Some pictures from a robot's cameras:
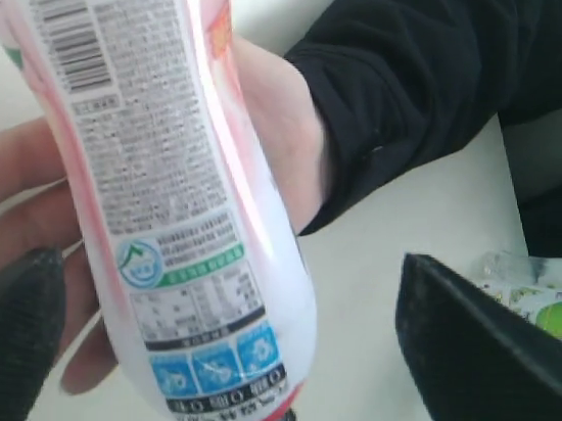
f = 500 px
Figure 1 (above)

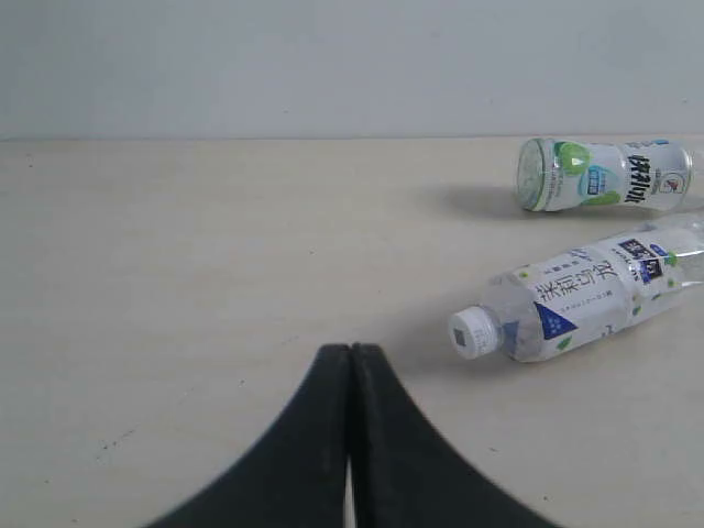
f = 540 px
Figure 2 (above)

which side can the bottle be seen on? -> right
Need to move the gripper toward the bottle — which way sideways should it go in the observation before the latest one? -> left
